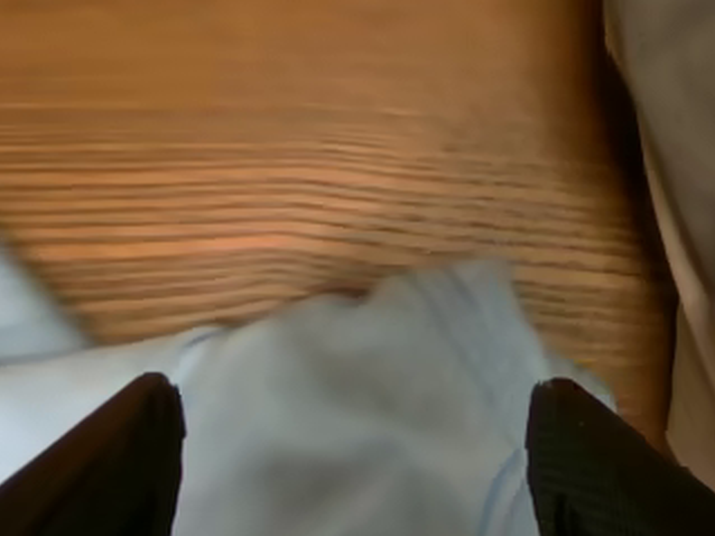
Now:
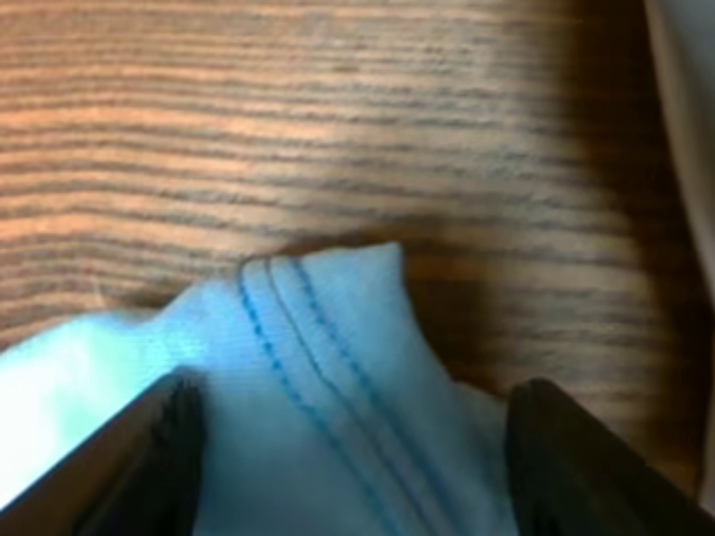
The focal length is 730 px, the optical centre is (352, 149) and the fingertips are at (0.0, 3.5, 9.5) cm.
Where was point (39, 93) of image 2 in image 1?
[250, 157]
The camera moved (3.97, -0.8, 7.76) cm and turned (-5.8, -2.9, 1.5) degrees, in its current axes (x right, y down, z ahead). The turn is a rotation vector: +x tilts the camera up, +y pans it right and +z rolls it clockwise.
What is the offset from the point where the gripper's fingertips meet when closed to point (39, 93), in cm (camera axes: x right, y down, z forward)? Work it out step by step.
In image 1: (250, 157)
Lens distortion: small
With the camera's turn undone = (250, 157) rotated by (5.8, 2.9, -1.5) degrees = (286, 85)
Parallax in x = 286 − 39 = 247 px
Pixels from centre = 286 − 352 = -66 px
Depth = (focal length × move right − pixels from centre × move ahead) / parallax = (730 × 3.97 − (-66) × 7.76) / 247 = (2898.1 − (-512.16)) / 247 = 3410.26 / 247 = 13.8 cm
Right of the camera = (x − centre x) × depth / focal length = (39 − 352) × 13.8 / 730 = -5.9 cm
Down from the camera = (y − centre y) × depth / focal length = (93 − 149) × 13.8 / 730 = -1.1 cm
From the fingertips = (right, down, depth) − fingertips = (-5.9, -1.1, 13.8) − (0.0, 3.5, 9.5) = (-5.9, -4.6, 4.3) cm
Between the fingers? no
